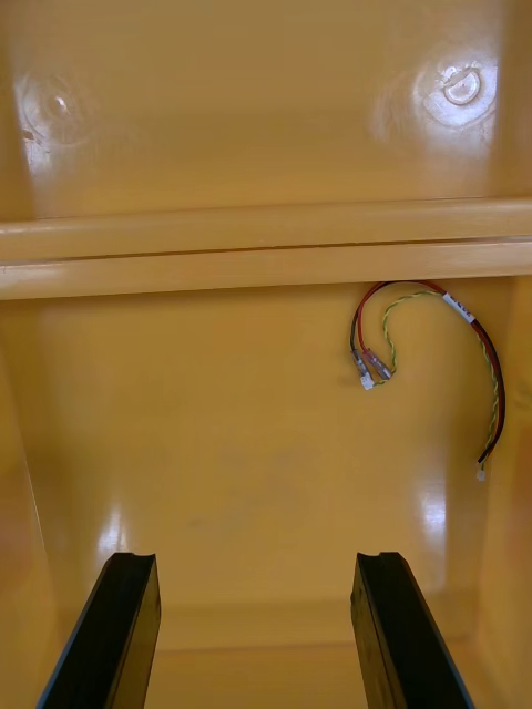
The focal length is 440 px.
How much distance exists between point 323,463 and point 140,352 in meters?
0.14

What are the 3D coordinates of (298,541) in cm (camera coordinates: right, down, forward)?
(2.9, 12.7, 29.6)

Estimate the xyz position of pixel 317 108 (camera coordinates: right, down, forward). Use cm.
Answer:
(3.2, -13.0, 22.9)

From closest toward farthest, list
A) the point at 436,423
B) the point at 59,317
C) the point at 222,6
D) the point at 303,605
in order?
the point at 222,6, the point at 59,317, the point at 436,423, the point at 303,605

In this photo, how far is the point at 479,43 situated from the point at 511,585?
315 mm

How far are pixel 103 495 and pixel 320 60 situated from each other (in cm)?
28.4

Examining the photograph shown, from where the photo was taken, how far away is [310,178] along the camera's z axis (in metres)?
0.24

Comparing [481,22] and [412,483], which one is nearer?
[481,22]

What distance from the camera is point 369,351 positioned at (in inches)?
10.28

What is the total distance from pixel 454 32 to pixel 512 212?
0.11 meters

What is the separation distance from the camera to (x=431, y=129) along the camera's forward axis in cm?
23.3

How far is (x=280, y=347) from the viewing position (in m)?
0.26

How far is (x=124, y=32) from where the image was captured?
217 millimetres

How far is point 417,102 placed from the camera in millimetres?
229

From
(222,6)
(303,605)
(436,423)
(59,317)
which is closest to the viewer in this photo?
(222,6)

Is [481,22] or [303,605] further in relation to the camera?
[303,605]

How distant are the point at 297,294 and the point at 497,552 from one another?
0.22 meters

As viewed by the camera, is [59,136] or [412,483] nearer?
[59,136]

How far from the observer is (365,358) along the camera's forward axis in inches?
10.37

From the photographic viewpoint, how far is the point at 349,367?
0.27 metres

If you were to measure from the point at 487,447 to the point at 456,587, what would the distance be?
0.367 ft

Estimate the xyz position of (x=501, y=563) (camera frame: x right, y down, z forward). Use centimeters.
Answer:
(16.1, 13.7, 28.4)

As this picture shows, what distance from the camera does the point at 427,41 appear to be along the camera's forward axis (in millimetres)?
222
